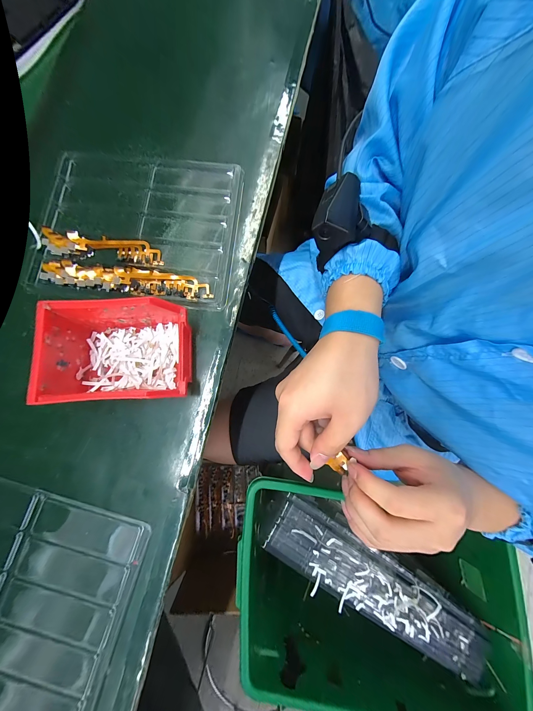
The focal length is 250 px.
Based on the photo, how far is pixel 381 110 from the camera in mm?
205

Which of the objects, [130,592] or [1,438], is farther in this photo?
[1,438]

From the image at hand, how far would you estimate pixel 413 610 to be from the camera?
420mm

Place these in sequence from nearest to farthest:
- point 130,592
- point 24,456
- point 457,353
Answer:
point 457,353 → point 130,592 → point 24,456

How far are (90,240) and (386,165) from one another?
1.239 feet

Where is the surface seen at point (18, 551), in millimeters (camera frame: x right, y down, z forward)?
(-281, 222, 279)

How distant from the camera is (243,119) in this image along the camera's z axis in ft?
1.309

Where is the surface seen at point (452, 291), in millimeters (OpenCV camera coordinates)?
(148, -50, 195)

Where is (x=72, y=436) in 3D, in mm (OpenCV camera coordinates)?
(-242, 101, 306)

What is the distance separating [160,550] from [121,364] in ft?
0.724

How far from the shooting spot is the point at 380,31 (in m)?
0.666

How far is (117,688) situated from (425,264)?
1.678 ft

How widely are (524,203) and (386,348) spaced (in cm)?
17.3

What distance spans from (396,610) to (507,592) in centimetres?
21.9

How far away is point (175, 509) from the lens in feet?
0.926

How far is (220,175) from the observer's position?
1.202ft

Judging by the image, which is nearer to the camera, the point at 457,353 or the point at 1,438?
the point at 457,353

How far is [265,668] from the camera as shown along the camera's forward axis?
39.4cm

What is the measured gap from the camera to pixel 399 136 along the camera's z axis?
0.677ft

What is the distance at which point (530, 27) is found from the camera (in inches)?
4.56

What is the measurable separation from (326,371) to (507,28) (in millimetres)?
195

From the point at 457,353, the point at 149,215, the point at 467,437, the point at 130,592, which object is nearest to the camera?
the point at 457,353

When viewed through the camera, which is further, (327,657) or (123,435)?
(327,657)
